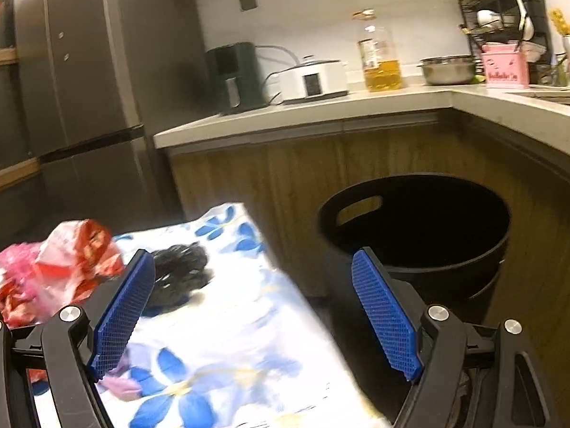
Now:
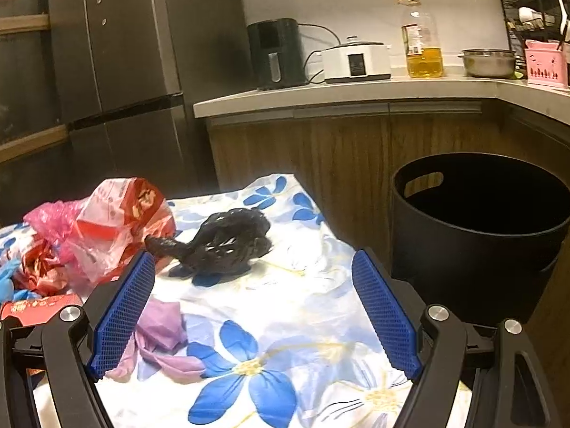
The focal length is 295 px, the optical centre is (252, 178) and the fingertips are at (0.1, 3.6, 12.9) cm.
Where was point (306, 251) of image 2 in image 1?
[243, 281]
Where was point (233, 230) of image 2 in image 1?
[166, 268]
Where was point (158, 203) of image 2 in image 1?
[107, 243]
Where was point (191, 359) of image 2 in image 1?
[130, 381]
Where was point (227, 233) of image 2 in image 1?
[162, 270]
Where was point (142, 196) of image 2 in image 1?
[93, 237]
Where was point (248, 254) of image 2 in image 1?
[184, 287]
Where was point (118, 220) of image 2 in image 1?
[72, 260]
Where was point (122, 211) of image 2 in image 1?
[74, 252]
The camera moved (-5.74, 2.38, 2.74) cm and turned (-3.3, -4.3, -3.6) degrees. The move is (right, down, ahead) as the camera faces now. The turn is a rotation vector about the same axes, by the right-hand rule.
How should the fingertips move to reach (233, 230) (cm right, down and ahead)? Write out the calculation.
Match in image 1: (166, 268)
Lens distortion: too large to triangulate
Estimated depth ≈ 29.6 cm
Right of the camera = (x - centre x) × depth / focal length = (233 - 252) × 29.6 / 295 = -1.9 cm
Down from the camera = (y - centre y) × depth / focal length = (230 - 178) × 29.6 / 295 = 5.2 cm
From the fingertips = (right, down, depth) - fingertips = (-1.9, 5.2, 29.6) - (0.1, 3.6, 12.9) = (-2.0, 1.6, 16.7) cm
Is that point where the fingertips would close? no
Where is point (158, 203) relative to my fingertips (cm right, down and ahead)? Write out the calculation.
Match in image 1: (107, 243)
Lens distortion: too large to triangulate
Estimated depth ≈ 34.5 cm
Right of the camera ≈ -11.4 cm
Down from the camera ≈ 3.0 cm
From the fingertips = (right, down, depth) - fingertips = (-11.4, 3.0, 34.5) - (0.1, 3.6, 12.9) = (-11.5, -0.6, 21.6) cm
Is that point where the fingertips would close? no
